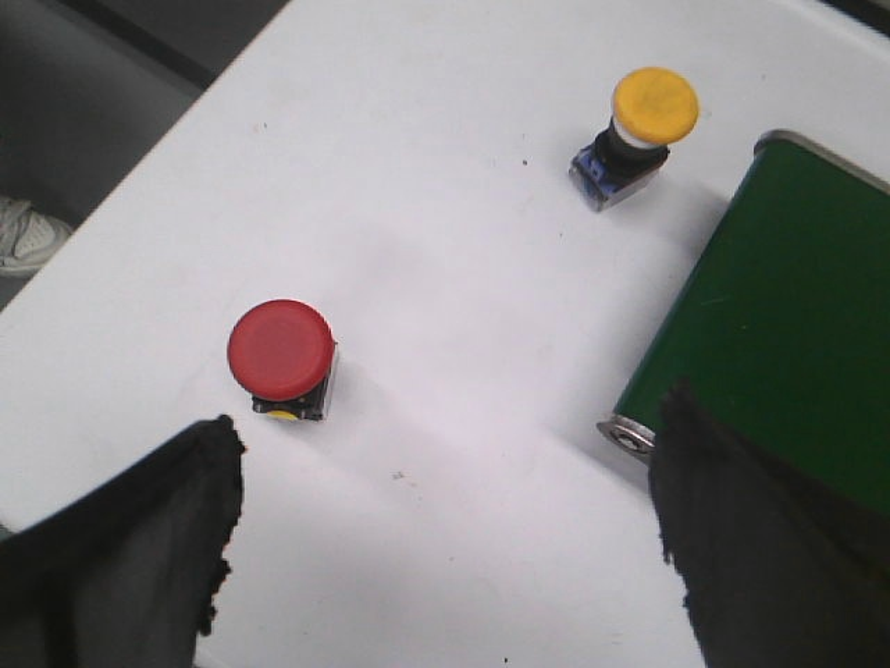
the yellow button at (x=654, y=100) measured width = 0.037m
